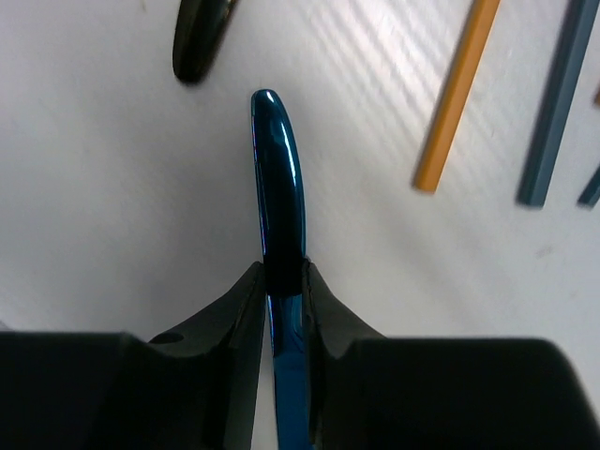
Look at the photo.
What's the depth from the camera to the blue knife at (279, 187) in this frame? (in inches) around 5.2 inches
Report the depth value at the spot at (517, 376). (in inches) around 1.2 inches
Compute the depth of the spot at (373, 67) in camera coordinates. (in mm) around 123 millimetres
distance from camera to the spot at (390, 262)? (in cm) around 14.8 centimetres
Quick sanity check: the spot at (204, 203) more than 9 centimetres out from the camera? yes
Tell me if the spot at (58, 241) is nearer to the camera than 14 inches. yes
